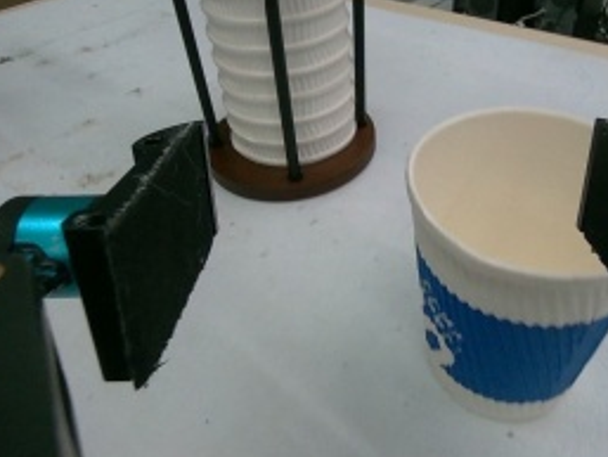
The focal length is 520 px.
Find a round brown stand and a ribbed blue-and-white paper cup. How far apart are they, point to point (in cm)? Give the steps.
Round brown stand: at (254, 181), depth ≈ 28.9 cm
Ribbed blue-and-white paper cup: at (521, 292), depth ≈ 13.2 cm
Offset in the image plane ≈ 10.4 cm
Depth offset = 28.9 - 13.2 = 15.7 cm
Distance = √(offset in the image plane² + depth offset²) = √(10.4² + 15.7²) = 18.8 cm
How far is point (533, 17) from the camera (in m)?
1.672
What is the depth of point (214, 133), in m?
0.313
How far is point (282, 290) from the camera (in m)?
0.241
